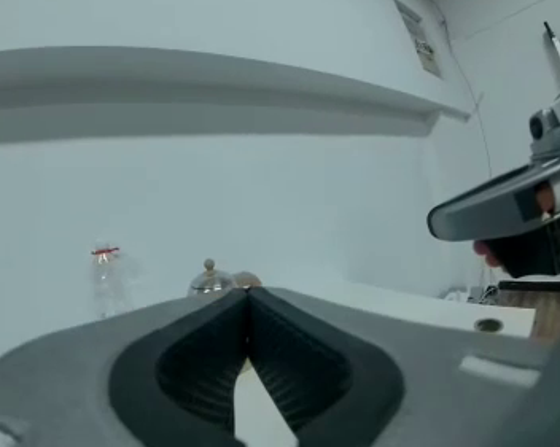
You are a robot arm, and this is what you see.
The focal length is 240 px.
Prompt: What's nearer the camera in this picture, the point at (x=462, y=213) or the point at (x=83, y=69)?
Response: The point at (x=462, y=213) is in front.

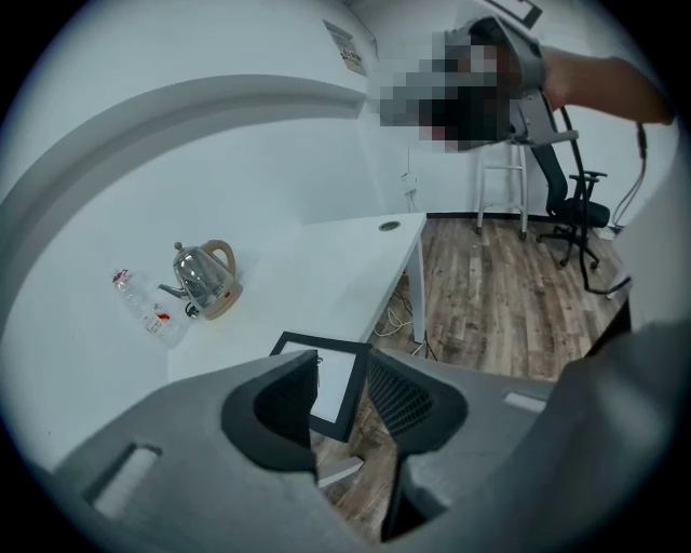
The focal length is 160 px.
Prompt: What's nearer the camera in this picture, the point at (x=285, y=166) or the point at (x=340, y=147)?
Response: The point at (x=285, y=166) is in front.

